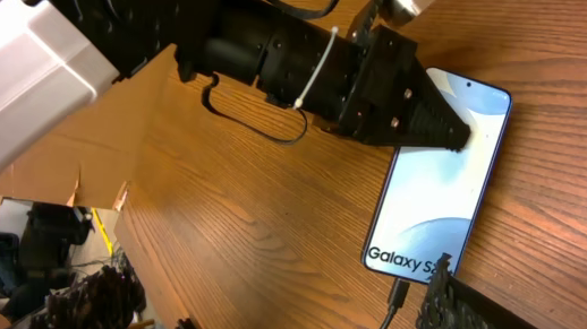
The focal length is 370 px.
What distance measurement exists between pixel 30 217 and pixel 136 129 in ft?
9.354

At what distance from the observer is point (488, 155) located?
0.896ft

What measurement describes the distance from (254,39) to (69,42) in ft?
0.336

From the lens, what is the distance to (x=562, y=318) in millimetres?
271

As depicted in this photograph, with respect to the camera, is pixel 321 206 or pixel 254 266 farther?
pixel 254 266

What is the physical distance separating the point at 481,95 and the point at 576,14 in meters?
0.119

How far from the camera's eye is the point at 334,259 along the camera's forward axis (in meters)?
0.418

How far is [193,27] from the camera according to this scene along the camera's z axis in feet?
0.680

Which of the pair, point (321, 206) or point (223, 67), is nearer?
point (223, 67)

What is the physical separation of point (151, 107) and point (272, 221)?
0.516 metres

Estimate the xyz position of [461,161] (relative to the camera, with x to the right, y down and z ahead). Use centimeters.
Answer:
(12.5, -0.3, 27.8)

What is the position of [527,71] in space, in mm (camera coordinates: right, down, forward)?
(201, -80, 318)

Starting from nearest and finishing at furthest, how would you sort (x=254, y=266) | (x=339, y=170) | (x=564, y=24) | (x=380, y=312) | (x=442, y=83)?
1. (x=442, y=83)
2. (x=564, y=24)
3. (x=380, y=312)
4. (x=339, y=170)
5. (x=254, y=266)

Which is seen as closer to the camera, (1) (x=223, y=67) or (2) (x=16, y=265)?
(1) (x=223, y=67)

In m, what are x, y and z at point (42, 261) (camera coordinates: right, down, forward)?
(-2.107, 0.818, 3.015)

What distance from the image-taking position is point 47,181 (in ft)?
2.480

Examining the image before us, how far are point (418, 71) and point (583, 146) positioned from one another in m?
0.150

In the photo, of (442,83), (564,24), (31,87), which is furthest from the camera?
(564,24)

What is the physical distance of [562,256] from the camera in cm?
27.8

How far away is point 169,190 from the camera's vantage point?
0.722 metres

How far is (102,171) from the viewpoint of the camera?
826 millimetres

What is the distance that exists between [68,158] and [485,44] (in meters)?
0.795

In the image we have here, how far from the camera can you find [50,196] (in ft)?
2.528
